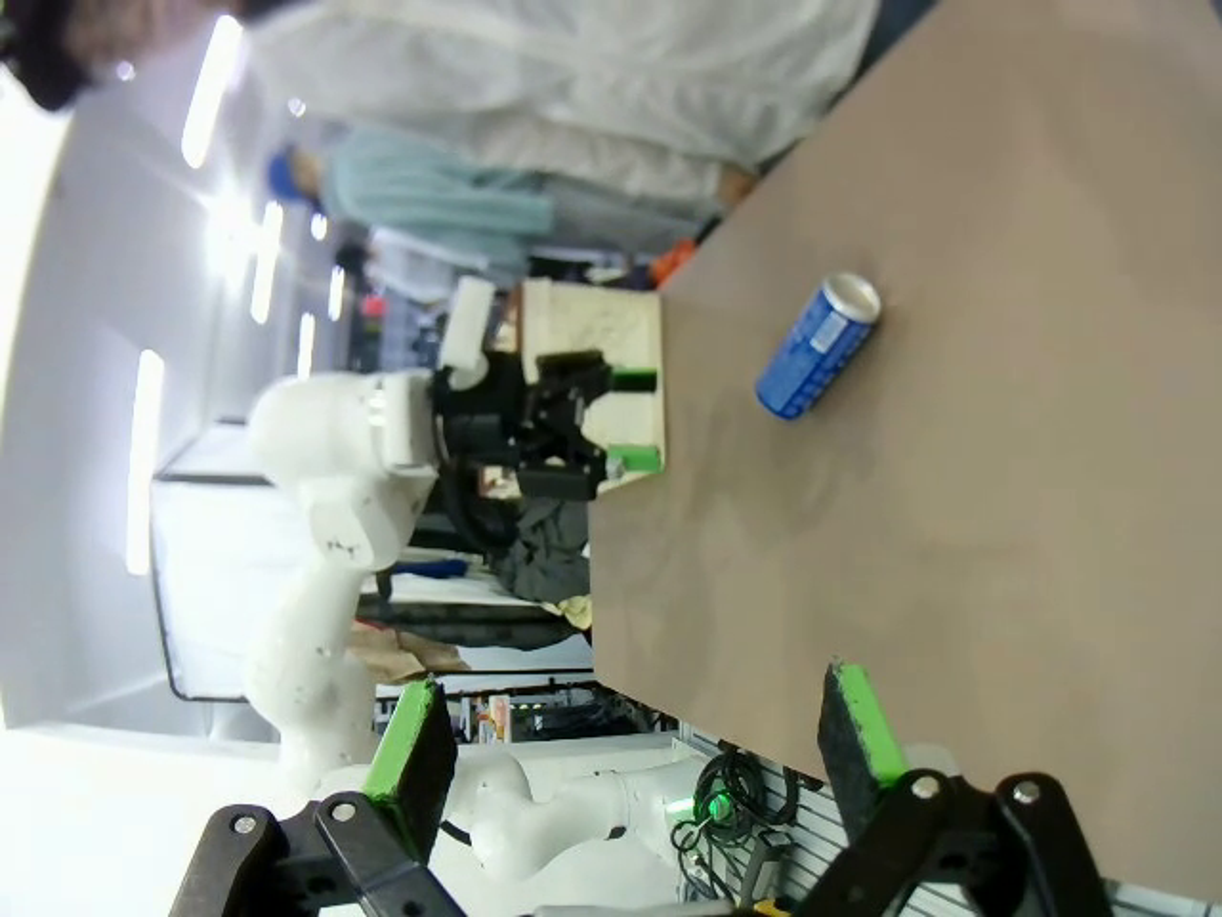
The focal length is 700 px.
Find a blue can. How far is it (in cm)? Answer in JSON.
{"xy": [842, 314], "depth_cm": 48.6}
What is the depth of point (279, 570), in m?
2.153
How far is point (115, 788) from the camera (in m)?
1.277
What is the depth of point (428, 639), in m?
1.824
